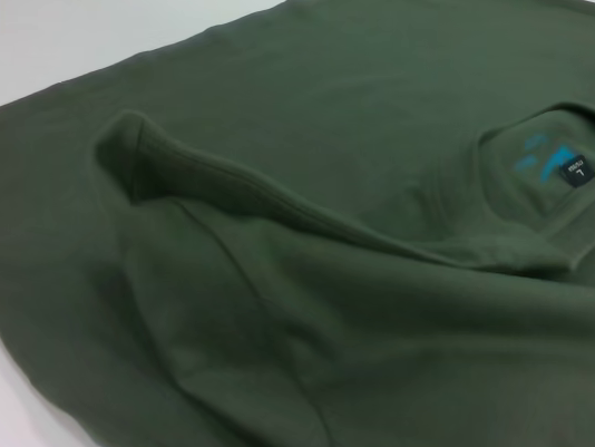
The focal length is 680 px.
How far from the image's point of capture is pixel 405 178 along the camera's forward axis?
14.71 inches

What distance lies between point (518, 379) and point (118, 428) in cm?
15.3

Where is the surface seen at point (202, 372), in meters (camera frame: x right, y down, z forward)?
(-0.038, 0.059, 0.270)

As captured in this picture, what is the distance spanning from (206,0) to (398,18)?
16.6 centimetres

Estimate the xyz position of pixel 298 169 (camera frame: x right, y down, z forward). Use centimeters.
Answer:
(0.0, -3.0, 38.5)

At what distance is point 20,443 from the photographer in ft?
0.816

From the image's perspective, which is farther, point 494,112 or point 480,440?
point 494,112

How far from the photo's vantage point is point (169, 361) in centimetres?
27.5

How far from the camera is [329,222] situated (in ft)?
1.083

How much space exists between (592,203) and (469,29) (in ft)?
0.729

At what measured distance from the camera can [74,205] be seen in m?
0.354

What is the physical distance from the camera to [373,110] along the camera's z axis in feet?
1.418

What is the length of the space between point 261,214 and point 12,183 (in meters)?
0.144

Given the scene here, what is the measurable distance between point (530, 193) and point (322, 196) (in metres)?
0.108

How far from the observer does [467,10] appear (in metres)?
0.557

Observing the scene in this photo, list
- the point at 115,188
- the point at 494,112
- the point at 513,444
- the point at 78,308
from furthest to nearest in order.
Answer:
the point at 494,112, the point at 115,188, the point at 78,308, the point at 513,444

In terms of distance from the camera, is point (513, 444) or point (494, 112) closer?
point (513, 444)

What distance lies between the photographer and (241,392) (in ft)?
0.865

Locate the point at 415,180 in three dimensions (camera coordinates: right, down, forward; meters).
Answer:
(0.064, -0.024, 0.373)

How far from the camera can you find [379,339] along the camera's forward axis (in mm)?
285

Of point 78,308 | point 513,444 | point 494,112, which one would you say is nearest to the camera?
point 513,444

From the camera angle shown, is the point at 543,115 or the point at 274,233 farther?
the point at 543,115
